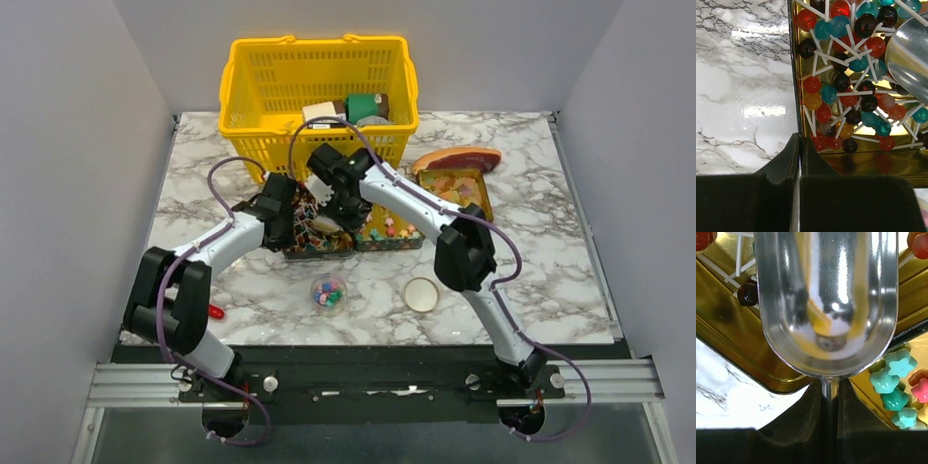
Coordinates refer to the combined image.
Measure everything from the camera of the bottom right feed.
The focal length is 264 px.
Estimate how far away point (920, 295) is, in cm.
15.5
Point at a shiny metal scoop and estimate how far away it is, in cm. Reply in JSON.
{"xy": [825, 273], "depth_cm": 10.6}
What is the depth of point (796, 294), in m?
0.109
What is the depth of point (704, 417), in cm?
25.6
